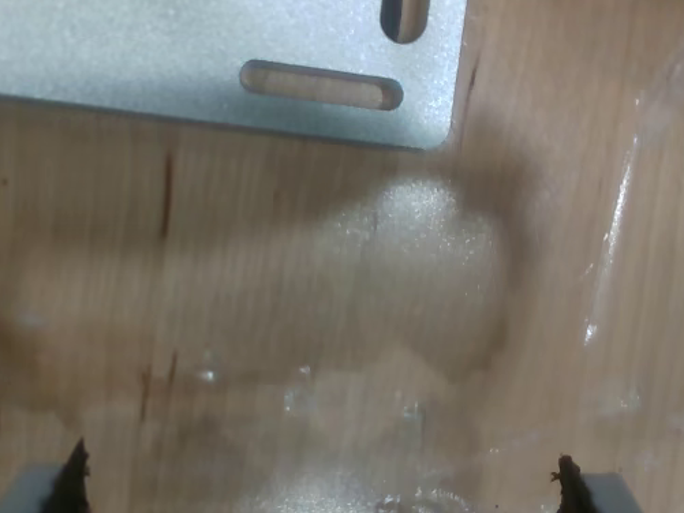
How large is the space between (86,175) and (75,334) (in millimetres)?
31

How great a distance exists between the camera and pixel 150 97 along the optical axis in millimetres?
155

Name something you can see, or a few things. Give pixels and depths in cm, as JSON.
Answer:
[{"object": "slotted grey metal plate", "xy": [153, 29], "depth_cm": 15.3}]

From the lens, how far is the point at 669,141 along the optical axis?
0.578 feet

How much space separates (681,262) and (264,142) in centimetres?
9.2

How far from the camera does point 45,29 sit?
0.151m

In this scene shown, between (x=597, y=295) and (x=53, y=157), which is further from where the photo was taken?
(x=597, y=295)

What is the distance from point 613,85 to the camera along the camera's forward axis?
0.566 ft

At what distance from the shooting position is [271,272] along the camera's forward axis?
6.53 inches

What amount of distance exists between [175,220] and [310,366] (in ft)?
0.132

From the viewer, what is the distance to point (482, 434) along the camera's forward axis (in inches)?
6.98

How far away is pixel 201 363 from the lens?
0.544ft

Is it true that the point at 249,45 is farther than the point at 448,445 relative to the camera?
No

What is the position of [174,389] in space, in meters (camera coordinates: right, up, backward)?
(-0.034, -0.027, -0.166)

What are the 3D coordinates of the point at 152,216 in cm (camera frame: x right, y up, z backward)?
(-3.7, 0.8, -16.1)

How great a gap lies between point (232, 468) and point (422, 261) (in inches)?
2.27

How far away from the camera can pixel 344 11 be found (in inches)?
6.21
